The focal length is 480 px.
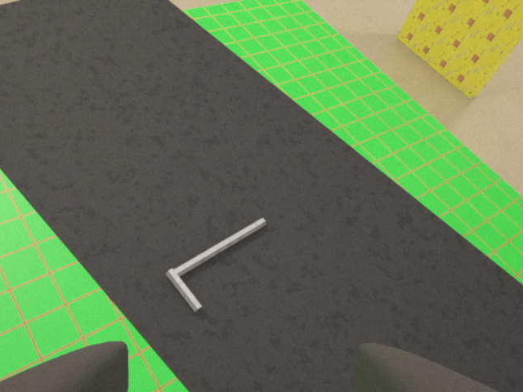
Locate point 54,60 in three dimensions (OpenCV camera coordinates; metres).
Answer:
(-0.172, -0.112, 0.388)

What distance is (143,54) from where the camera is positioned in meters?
0.422

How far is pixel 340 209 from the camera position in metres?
0.369

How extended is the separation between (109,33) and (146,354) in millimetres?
298

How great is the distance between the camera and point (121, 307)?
0.275 m

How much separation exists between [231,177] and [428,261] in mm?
159

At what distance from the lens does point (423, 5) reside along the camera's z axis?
5.638 feet

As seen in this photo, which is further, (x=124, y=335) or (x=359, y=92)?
(x=359, y=92)

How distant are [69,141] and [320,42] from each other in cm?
29.2

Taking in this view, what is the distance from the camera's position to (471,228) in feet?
1.294

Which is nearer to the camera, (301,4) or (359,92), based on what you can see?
(359,92)

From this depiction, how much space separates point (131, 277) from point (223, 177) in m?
0.107

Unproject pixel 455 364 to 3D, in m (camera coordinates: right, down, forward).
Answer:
(0.124, 0.108, 0.312)

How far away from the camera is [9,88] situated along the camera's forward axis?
1.168 ft

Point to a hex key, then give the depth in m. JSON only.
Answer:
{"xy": [205, 256], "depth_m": 0.305}

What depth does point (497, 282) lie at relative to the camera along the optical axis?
14.36 inches

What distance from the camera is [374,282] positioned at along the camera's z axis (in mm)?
334
